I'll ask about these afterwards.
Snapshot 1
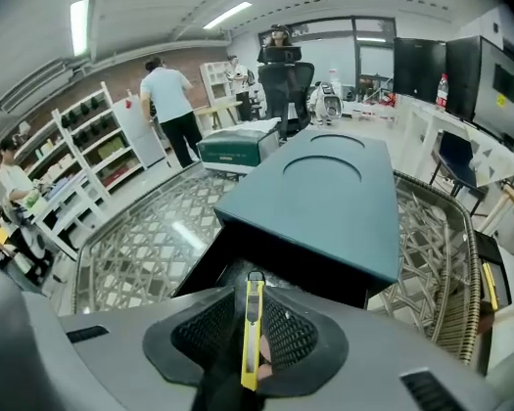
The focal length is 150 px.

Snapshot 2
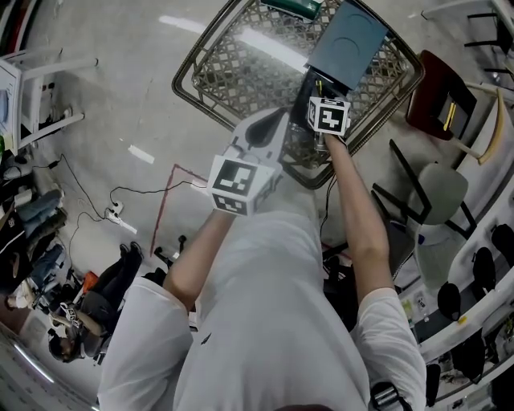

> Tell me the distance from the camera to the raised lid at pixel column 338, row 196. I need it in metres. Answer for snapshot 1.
It's 0.12 metres away.
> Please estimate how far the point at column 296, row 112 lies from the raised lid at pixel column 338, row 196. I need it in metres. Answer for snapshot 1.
Around 1.49 metres, point to point.
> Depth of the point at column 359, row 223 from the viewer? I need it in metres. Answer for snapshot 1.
Somewhere near 0.10 metres.
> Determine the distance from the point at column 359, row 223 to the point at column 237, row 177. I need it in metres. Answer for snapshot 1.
Somewhere around 0.26 metres.
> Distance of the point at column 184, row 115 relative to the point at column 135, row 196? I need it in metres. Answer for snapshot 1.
Best guess: 1.56 metres.
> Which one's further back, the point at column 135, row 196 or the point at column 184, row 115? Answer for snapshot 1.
Farther: the point at column 135, row 196
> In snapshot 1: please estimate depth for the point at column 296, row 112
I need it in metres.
Close to 1.28 metres.
